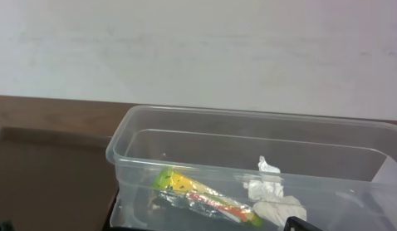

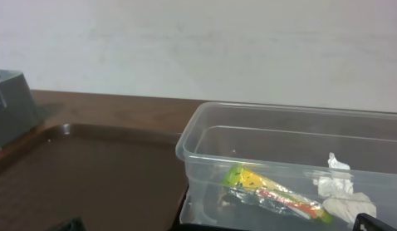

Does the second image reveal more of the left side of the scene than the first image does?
yes
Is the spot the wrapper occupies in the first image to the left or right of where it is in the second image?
left
